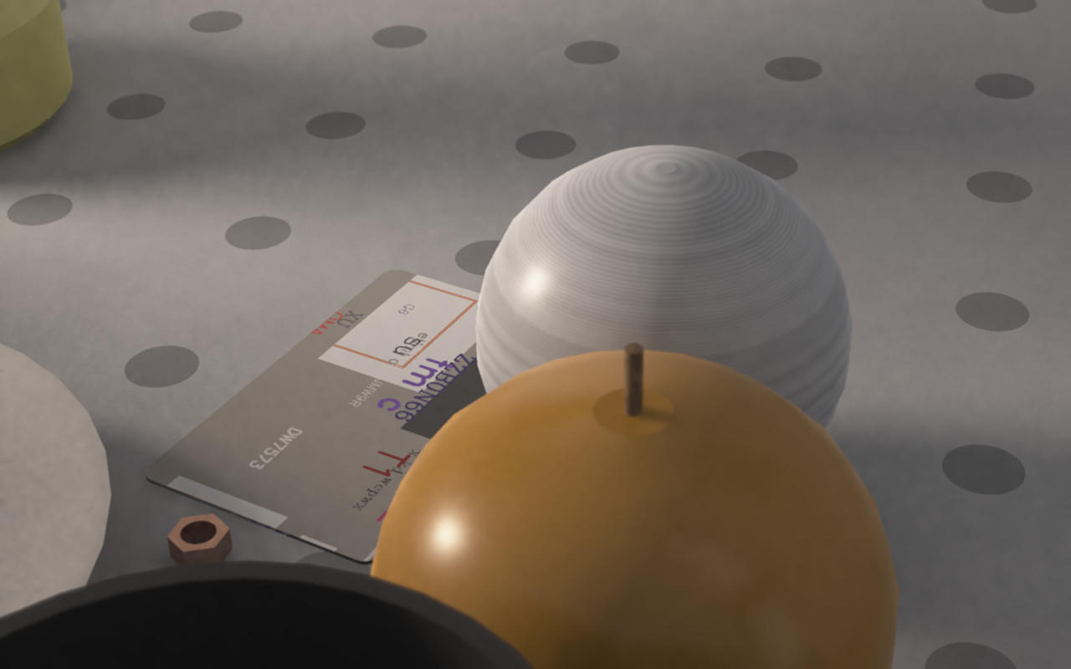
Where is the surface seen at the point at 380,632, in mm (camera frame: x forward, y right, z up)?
(202, -18, -34)

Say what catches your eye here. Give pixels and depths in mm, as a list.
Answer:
- card (337,417): 355 mm

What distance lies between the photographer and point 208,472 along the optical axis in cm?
34.2

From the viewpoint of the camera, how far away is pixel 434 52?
19.65 inches

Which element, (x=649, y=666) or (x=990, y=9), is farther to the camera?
(x=990, y=9)

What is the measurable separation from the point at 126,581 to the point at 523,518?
5.2 cm

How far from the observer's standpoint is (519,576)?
22.6cm

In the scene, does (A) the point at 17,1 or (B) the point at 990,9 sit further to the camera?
(B) the point at 990,9

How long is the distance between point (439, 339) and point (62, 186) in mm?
120

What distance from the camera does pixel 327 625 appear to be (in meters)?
0.204

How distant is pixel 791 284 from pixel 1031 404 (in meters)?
0.087

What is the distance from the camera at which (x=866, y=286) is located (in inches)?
15.47

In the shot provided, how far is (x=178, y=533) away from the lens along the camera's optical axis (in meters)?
0.320

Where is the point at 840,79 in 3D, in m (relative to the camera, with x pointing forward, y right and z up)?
(0.479, 0.082, 0.068)

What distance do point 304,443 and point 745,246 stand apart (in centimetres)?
10.4

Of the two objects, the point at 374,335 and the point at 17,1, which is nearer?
the point at 374,335

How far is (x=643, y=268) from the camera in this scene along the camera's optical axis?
288 mm

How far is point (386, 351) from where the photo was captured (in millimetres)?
375
